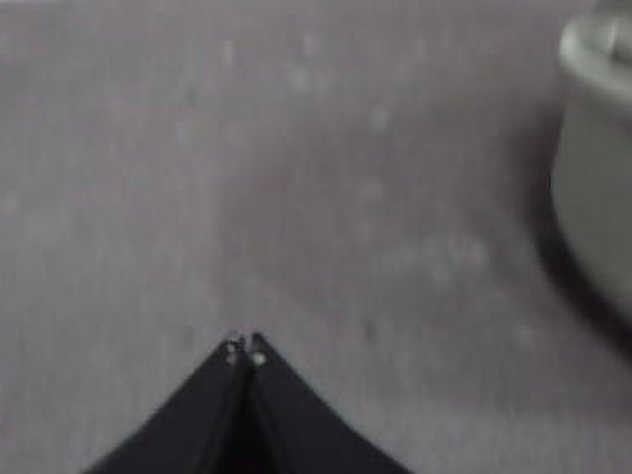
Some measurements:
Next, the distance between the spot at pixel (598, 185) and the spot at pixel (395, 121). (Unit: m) 0.20 m
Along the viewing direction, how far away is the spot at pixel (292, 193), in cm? 40 cm
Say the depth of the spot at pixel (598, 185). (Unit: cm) 28 cm
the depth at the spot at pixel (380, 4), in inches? 26 in
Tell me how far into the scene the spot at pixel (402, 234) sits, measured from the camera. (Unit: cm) 37 cm
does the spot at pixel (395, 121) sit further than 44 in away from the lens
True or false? False
